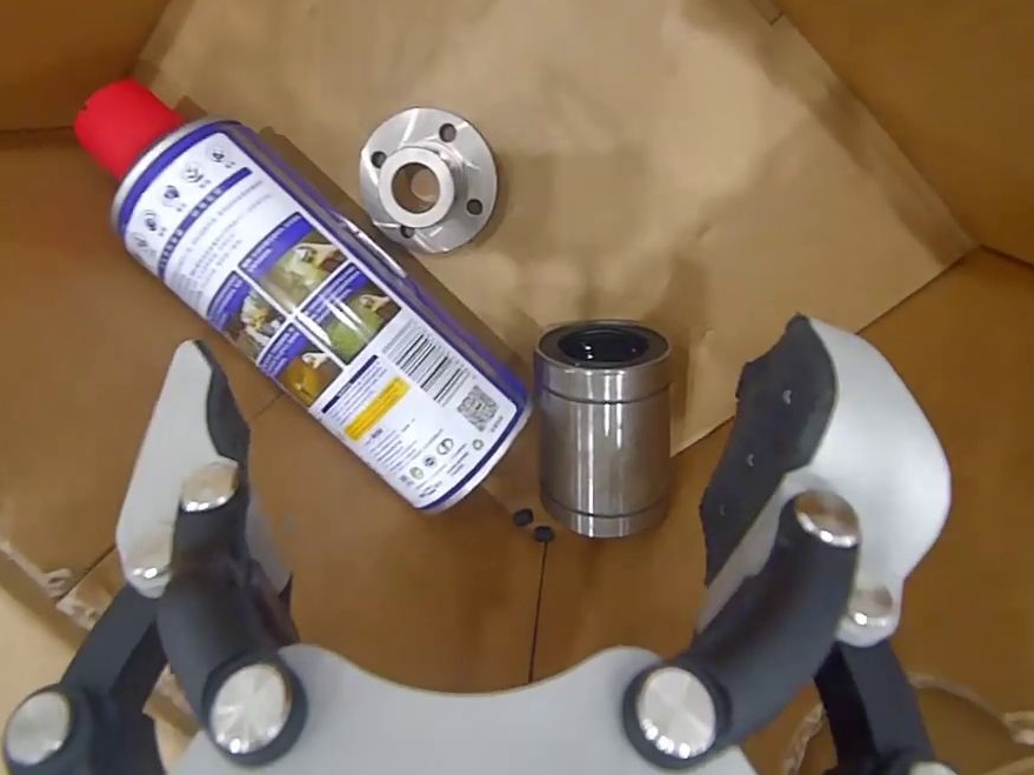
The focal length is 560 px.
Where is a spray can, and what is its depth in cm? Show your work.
Location: (208, 208)
Opposite edges: (88, 100), (494, 463)
Span in pixels = √((494 - 88)² + (463 - 100)²) = 545 px
True span ≈ 19.7 cm
Distance = focal length × true span / span in pixels = 560 × 19.7 / 545 = 20.2 cm
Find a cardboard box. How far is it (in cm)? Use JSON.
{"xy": [762, 58], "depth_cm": 19.2}
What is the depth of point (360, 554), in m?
0.19
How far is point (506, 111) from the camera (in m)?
0.21
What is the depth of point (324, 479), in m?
0.20
